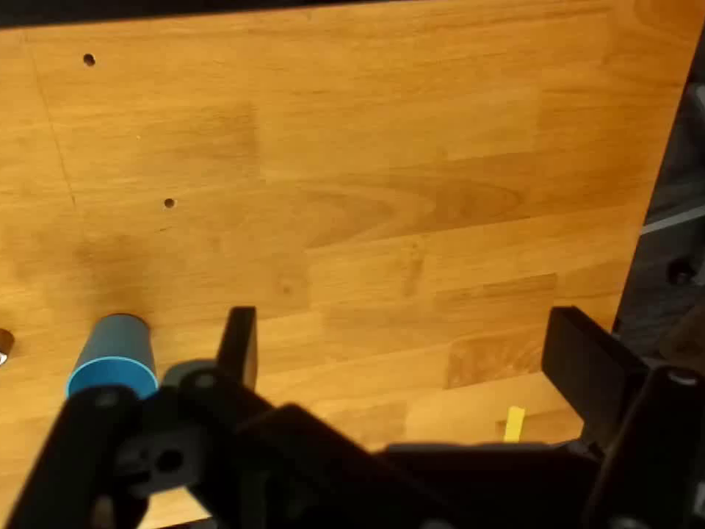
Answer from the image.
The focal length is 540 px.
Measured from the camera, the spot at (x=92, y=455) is 8.7 centimeters away.
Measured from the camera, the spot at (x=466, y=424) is 73.8 centimeters away.
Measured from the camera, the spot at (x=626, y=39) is 52.4 centimeters away.
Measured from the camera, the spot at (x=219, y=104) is 45.3 centimeters away.
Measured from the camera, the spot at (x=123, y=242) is 48.8 centimeters away.
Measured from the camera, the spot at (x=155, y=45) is 41.7 centimeters away.
